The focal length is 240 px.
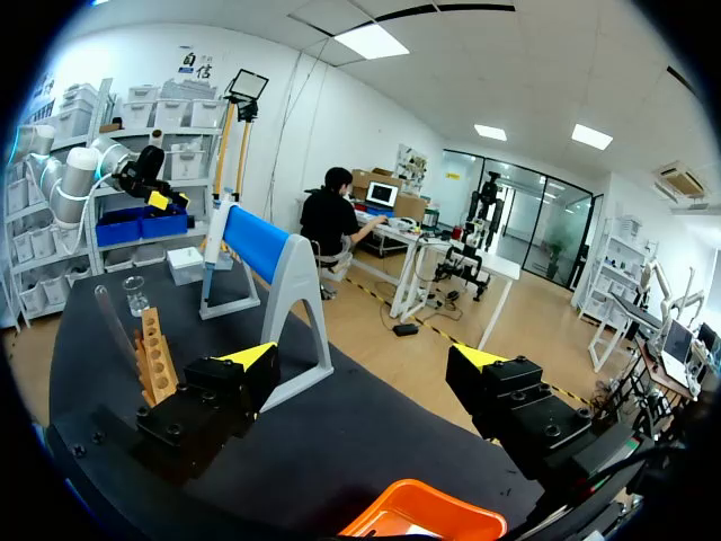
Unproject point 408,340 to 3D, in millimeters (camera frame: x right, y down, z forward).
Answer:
(337, 606, 1772)

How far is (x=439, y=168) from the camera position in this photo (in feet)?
18.00

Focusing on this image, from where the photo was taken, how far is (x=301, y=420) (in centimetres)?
30.0

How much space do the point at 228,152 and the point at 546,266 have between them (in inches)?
234.80

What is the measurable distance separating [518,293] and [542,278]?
5.906 feet

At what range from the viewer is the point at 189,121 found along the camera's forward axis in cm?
123.0

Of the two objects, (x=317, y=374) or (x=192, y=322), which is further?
(x=192, y=322)

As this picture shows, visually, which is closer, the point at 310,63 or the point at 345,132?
the point at 310,63

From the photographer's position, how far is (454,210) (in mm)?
5506

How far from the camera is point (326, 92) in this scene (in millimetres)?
2492

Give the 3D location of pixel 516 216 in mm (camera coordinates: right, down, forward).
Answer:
(3416, -1047, 4520)

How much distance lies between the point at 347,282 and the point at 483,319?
1.53 metres

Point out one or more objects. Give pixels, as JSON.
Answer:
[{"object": "rack", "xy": [156, 355]}]

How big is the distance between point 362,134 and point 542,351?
12.115 ft

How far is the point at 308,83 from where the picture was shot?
2.25 metres

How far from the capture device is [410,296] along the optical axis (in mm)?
1896

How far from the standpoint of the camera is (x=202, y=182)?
4.946 ft

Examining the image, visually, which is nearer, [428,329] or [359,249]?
[428,329]
